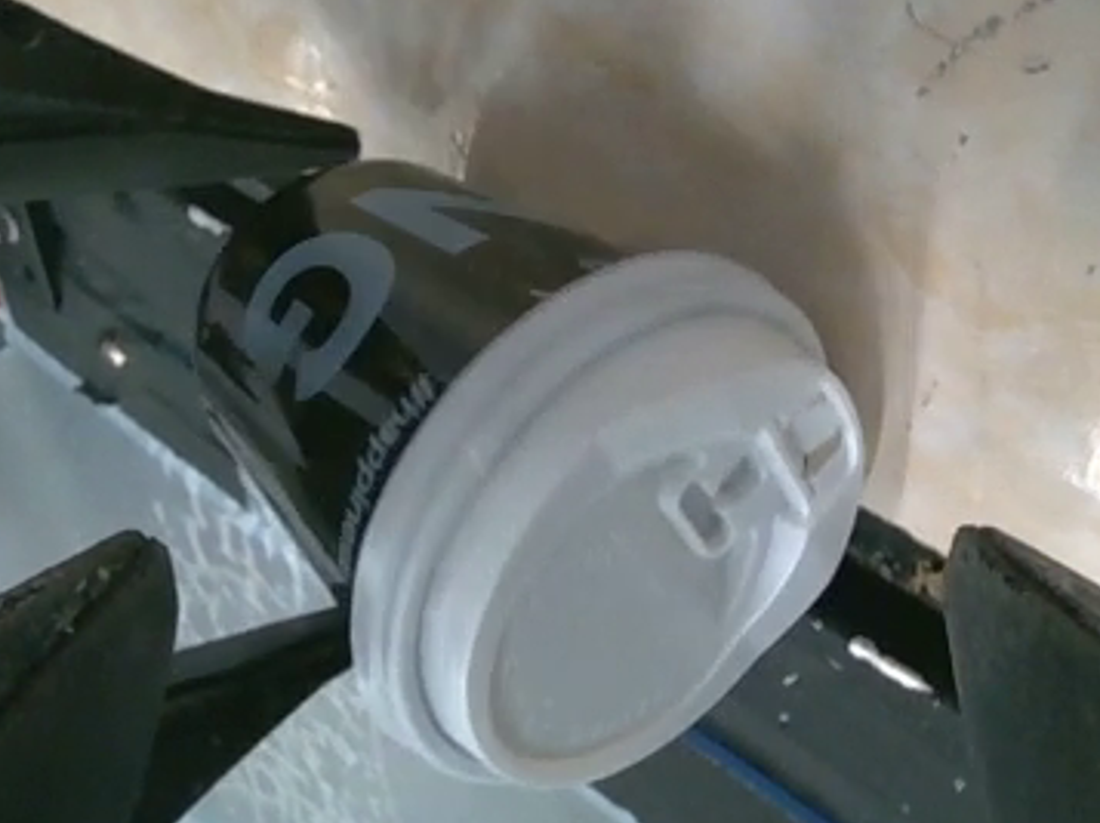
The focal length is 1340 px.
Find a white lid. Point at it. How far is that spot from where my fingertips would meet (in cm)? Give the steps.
Where the fingertips would meet: at (556, 557), depth ≈ 14.9 cm
White lid: at (614, 516), depth ≈ 18.2 cm
Forward = object depth - fingertip depth = 18.2 - 14.9 = 3.3 cm
Right of the fingertips ≈ 0.7 cm
Down from the fingertips ≈ -0.1 cm
Distance = sqrt(forward^2 + right^2 + down^2) = sqrt(3.3^2 + 0.7^2 + (-0.1)^2) = 3.4 cm
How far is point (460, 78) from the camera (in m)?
0.249
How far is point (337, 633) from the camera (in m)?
0.233
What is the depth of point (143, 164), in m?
0.232
